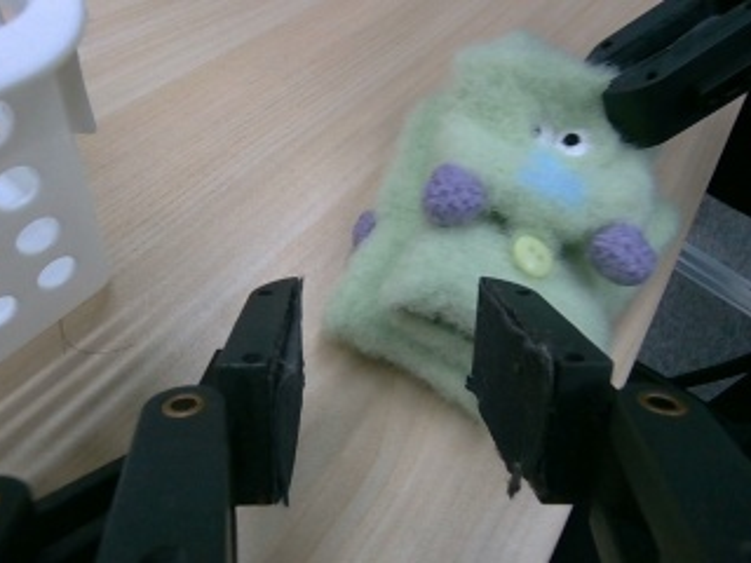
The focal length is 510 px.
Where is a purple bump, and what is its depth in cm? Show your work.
Position in the image: (620, 252)
Endpoints: (599, 231), (646, 277)
Size in pixels = √((646 − 599)² + (277 − 231)²) = 66 px
Real size ≈ 1.6 cm
Depth = focal length × real size ÷ size in pixels = 510 × 1.6 ÷ 66 = 12.4 cm
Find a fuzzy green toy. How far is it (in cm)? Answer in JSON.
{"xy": [519, 202], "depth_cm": 12.1}
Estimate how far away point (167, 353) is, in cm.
13.7
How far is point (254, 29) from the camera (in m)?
0.218
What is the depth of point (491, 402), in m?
0.088
